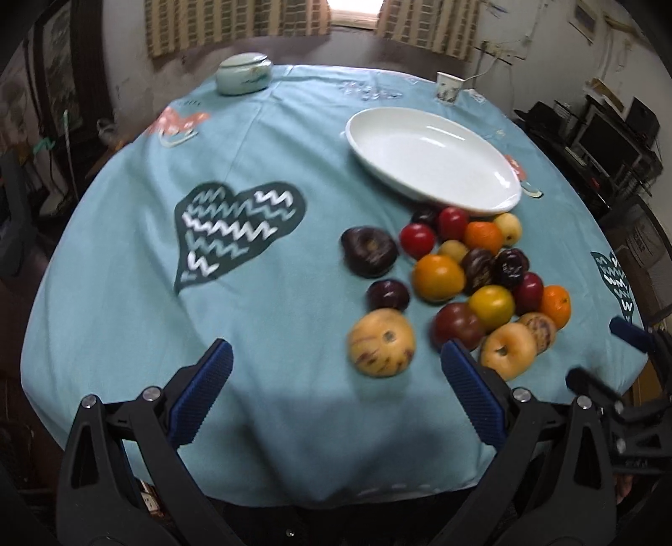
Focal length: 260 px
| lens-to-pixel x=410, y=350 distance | 155 mm |
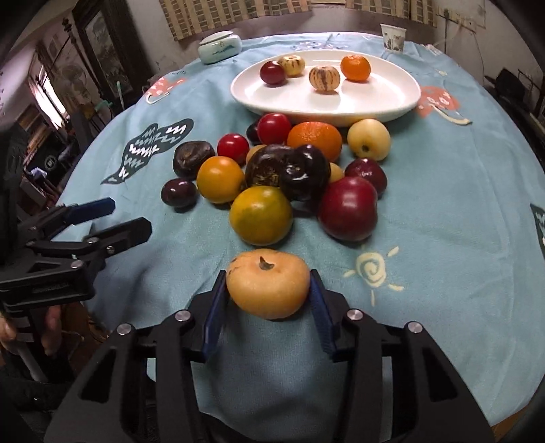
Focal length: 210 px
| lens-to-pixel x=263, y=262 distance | 109 mm |
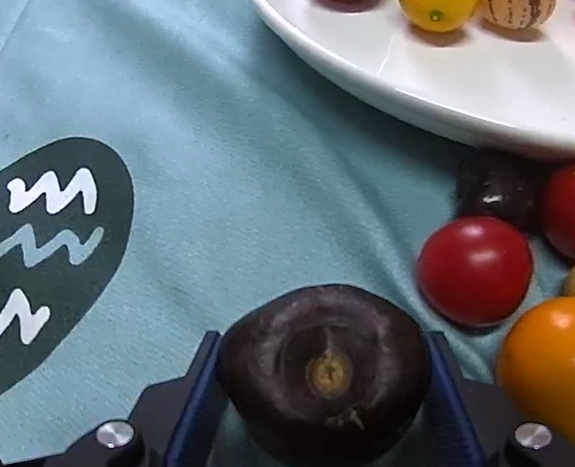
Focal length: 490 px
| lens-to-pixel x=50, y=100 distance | 200 mm |
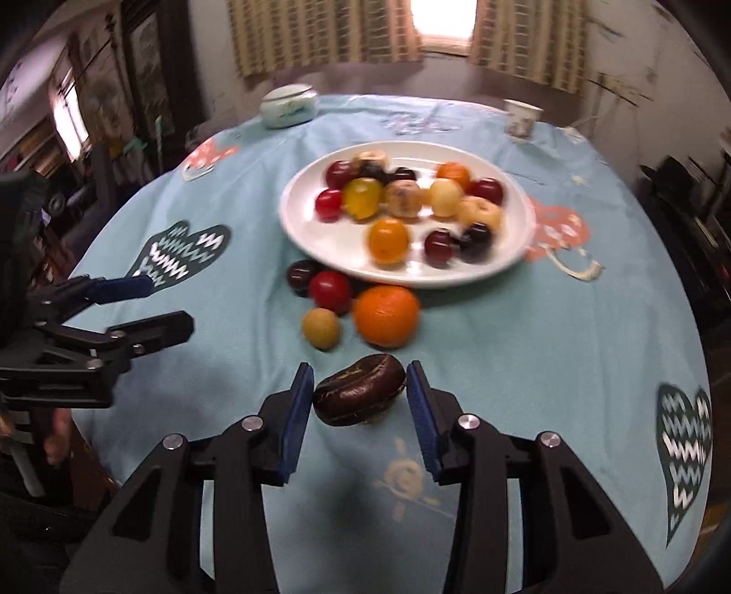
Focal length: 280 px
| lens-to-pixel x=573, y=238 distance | 254 mm |
